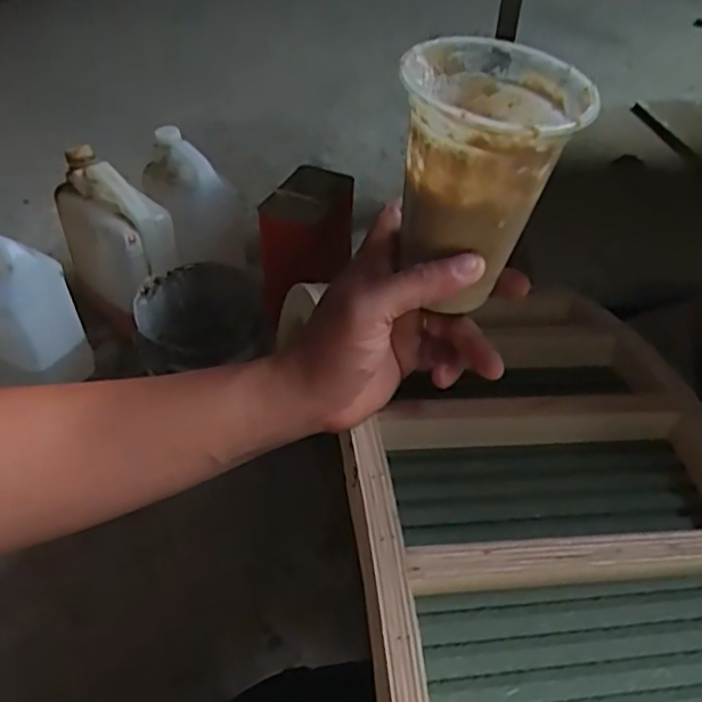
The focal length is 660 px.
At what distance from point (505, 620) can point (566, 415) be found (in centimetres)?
14.1

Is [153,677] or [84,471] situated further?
[153,677]

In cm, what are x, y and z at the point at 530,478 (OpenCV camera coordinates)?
(11.3, 8.0, 41.8)

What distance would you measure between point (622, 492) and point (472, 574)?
0.133 meters

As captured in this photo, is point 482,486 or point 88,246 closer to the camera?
point 482,486

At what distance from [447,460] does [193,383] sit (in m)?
0.166

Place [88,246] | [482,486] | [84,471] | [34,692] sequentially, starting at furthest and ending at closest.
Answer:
[88,246] → [34,692] → [482,486] → [84,471]

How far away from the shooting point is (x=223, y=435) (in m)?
0.355

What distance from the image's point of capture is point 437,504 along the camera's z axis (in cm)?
39.6

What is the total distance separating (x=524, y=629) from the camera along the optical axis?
0.359 meters

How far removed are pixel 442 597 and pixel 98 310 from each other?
3.194 ft

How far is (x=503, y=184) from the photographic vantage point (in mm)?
310

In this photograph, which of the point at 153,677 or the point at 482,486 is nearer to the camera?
the point at 482,486

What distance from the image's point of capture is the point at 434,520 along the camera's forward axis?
38.8cm

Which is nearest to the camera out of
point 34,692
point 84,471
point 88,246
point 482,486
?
point 84,471

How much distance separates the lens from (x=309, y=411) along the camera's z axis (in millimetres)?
360

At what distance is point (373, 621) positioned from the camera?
327mm

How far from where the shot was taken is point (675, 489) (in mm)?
429

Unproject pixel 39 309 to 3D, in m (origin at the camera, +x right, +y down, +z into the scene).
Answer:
(-0.427, -0.057, 0.905)

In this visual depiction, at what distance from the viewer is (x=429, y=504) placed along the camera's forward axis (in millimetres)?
395

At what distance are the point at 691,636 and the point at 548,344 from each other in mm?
225

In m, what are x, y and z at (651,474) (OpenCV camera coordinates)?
(0.197, 0.081, 0.434)

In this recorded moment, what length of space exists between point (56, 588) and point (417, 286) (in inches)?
27.01
